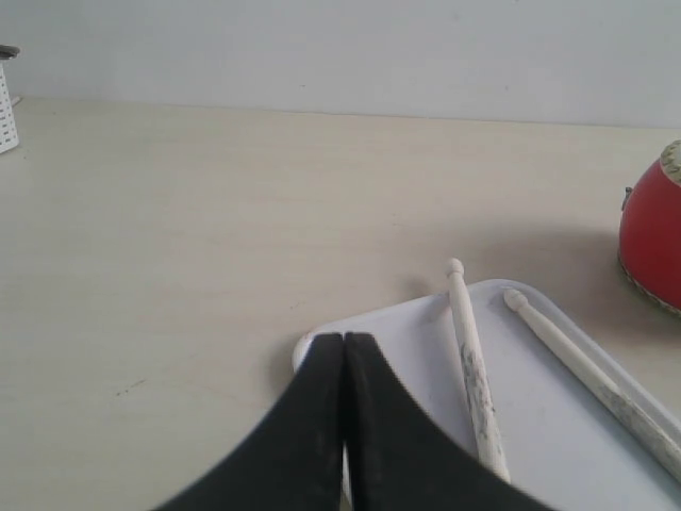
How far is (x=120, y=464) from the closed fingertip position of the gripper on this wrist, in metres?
0.212

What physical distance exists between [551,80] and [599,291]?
1.108ft

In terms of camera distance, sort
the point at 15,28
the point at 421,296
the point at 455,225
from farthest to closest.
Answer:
1. the point at 15,28
2. the point at 455,225
3. the point at 421,296

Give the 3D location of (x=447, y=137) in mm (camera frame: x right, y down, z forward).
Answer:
(131, -112, 629)

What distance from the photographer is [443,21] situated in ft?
1.986

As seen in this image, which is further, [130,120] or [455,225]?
[130,120]

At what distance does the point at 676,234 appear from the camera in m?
0.358

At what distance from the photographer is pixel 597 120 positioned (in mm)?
679

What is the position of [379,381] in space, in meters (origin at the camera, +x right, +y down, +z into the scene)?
(0.007, 0.026, 0.092)

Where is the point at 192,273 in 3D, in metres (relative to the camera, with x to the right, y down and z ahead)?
(-0.112, 0.031, 0.400)

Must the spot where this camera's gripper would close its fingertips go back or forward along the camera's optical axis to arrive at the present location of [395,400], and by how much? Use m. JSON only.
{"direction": "back", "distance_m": 0.034}

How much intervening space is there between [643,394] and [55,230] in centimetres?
44.3

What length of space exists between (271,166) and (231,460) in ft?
1.604

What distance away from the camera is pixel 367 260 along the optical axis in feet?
1.394

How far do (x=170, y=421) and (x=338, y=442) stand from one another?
24.0 cm

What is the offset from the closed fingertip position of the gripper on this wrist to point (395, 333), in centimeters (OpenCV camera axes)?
(3.7, 3.7, 23.6)

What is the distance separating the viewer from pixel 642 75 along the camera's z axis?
0.642 meters

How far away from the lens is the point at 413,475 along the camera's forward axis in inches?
2.59

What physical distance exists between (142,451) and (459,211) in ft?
1.093

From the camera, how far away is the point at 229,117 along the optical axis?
64.4 cm

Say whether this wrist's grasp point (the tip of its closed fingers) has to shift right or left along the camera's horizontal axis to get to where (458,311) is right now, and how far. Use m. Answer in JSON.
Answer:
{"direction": "right", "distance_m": 0.081}

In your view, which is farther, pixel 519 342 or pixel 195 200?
pixel 195 200

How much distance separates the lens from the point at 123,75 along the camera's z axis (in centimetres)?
64.3

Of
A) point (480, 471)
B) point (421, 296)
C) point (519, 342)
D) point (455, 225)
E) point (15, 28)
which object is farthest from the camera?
point (15, 28)

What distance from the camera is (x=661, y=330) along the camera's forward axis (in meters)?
0.375

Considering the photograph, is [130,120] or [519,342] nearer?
[519,342]

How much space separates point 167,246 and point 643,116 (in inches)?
23.80
